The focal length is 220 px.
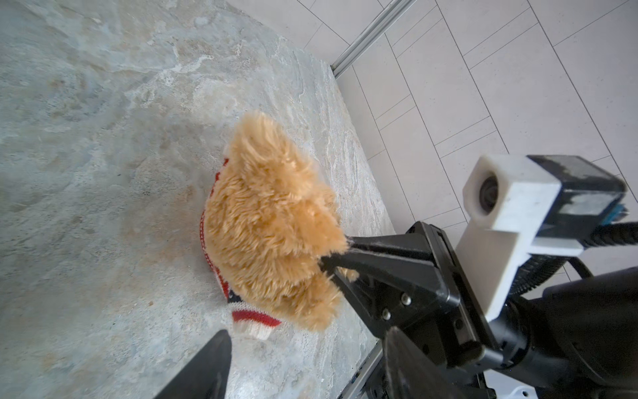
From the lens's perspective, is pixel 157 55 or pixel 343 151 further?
pixel 343 151

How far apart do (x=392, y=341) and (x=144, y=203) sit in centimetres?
26.7

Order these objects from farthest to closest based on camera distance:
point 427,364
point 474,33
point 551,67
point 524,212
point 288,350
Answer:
point 474,33
point 551,67
point 288,350
point 524,212
point 427,364

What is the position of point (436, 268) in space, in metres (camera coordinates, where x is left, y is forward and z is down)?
(-0.085, 0.146, 0.034)

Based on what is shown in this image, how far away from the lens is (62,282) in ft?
0.60

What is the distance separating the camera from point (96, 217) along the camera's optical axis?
20.9 cm

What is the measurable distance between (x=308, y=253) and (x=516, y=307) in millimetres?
156

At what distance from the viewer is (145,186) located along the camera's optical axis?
246mm

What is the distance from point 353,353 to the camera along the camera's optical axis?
1.259 ft

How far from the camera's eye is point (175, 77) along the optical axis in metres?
0.32

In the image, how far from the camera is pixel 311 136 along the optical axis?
518 millimetres

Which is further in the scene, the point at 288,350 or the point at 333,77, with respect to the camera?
the point at 333,77

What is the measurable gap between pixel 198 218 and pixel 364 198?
0.43 m

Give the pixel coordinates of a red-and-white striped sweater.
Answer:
(253, 316)

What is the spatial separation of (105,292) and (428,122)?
2.464 feet

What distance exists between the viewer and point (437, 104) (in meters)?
0.62

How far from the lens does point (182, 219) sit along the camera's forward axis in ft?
0.86

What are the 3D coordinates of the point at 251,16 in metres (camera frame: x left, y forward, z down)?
(0.131, 0.520, -0.430)
